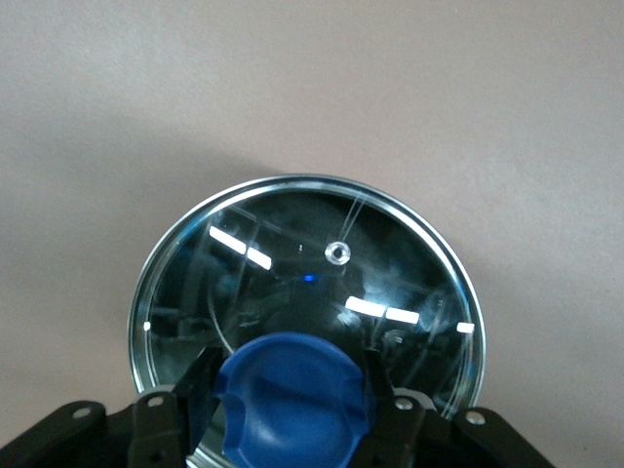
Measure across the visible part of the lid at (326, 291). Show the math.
True size ≈ 15.1 cm
Edges: (142, 275), (478, 305)
Size in the image = sqrt((478 - 142)^2 + (305 - 275)^2) = 337 px
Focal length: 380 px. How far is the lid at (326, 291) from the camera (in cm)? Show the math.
Distance from the camera = focal length * true size / size in the image = 380 * 15.1 / 337 = 17.0 cm
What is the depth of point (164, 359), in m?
0.182
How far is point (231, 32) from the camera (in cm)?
24.3
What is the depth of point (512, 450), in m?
0.093
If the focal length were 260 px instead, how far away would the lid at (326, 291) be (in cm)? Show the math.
Distance from the camera = focal length * true size / size in the image = 260 * 15.1 / 337 = 11.6 cm
